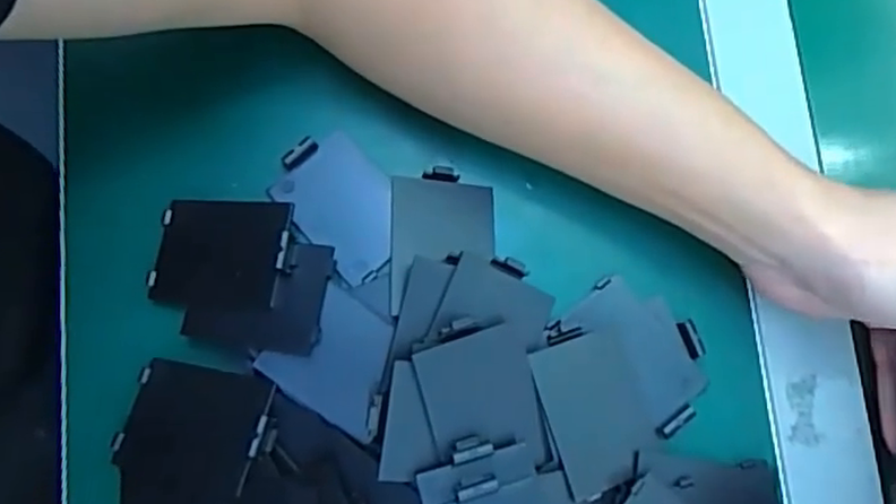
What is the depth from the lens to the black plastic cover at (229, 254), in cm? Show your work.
Edge pixels: (151, 270), (281, 270)
Real size across the line of sight ≈ 5.5 cm
Size in the image = 281 - 151 = 130 px
Focal length ≈ 730 px
Depth = focal length · real size / size in the image = 730 · 5.5 / 130 = 30.9 cm
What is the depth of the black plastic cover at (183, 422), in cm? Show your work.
Edge pixels: (115, 437), (256, 437)
Real size across the line of sight ≈ 5.6 cm
Size in the image = 256 - 115 = 141 px
Depth = focal length · real size / size in the image = 730 · 5.6 / 141 = 29.0 cm
